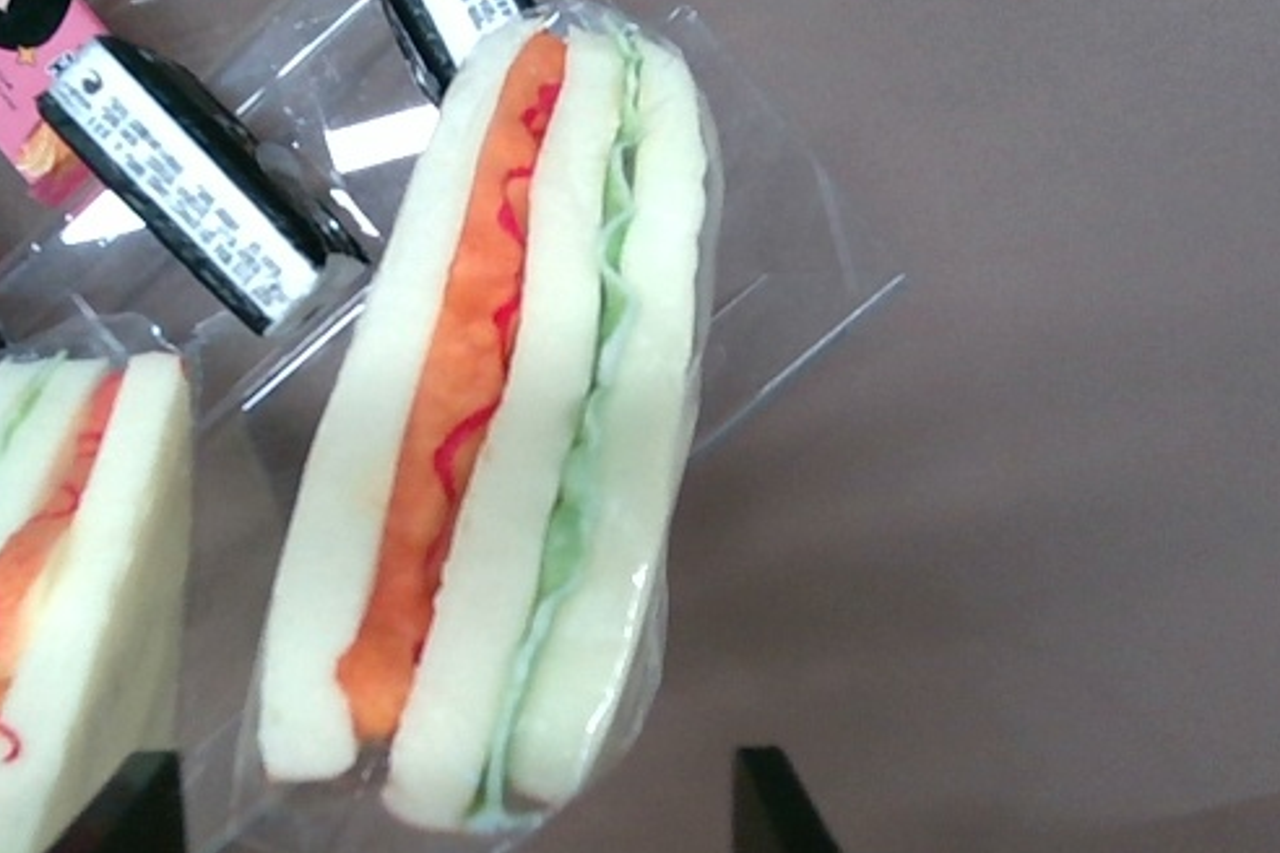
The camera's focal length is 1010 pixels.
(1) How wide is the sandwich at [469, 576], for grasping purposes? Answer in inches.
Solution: 2.1 in
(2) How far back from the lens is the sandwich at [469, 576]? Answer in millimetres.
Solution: 133 mm
